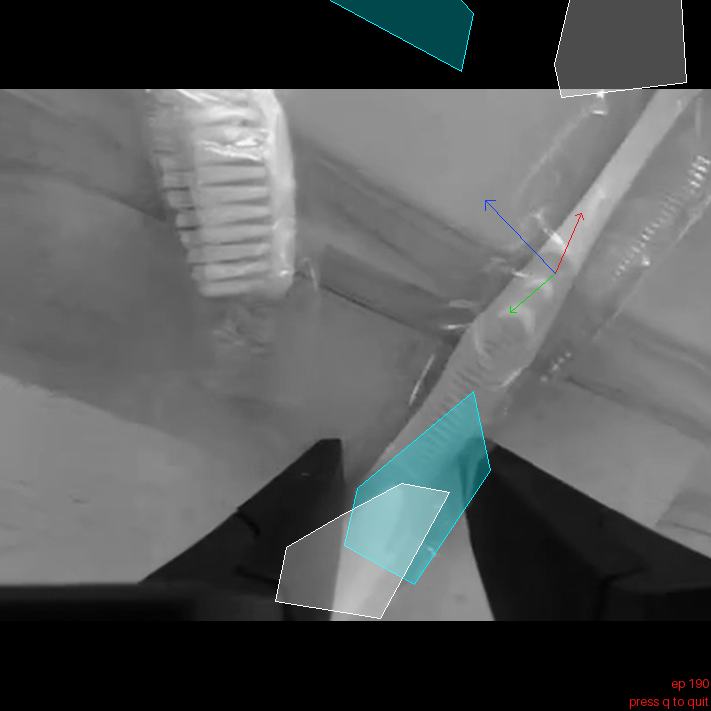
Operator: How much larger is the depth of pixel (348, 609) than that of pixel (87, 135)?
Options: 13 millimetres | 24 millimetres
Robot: 24 millimetres
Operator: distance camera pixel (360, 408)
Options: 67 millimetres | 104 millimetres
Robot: 104 millimetres
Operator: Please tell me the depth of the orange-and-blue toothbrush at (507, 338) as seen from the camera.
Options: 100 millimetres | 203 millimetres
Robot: 100 millimetres
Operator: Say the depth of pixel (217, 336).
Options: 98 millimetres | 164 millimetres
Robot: 98 millimetres
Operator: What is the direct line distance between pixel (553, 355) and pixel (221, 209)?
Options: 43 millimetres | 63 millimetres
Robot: 63 millimetres
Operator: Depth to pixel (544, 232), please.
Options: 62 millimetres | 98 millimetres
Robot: 98 millimetres
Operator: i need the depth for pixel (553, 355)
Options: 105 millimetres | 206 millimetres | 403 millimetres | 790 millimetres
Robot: 105 millimetres
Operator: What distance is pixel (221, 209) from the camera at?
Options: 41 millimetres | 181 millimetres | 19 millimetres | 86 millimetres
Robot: 86 millimetres
